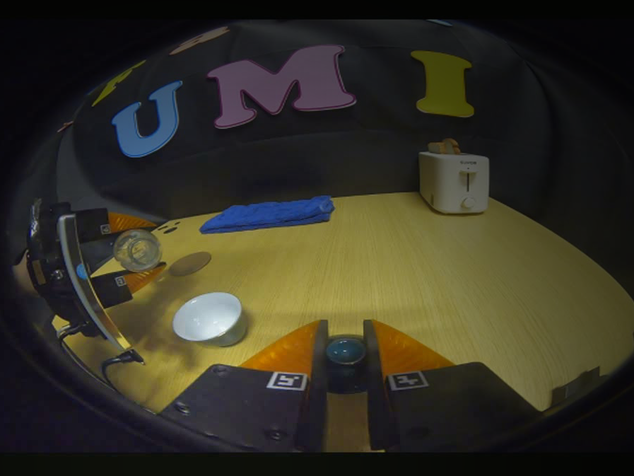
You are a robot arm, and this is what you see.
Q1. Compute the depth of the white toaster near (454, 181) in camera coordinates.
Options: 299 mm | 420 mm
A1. 420 mm

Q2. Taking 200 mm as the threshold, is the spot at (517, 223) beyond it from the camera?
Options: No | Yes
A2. Yes

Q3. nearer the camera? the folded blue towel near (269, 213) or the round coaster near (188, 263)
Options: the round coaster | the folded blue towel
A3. the round coaster

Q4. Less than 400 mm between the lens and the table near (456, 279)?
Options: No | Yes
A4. Yes

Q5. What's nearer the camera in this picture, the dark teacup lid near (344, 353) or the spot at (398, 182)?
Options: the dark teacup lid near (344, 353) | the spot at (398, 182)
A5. the dark teacup lid near (344, 353)

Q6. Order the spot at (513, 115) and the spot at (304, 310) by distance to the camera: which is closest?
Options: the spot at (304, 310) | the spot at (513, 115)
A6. the spot at (304, 310)

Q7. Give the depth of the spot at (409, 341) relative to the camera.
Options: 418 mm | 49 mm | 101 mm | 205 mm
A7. 101 mm

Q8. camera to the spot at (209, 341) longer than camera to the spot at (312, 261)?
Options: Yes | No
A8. No

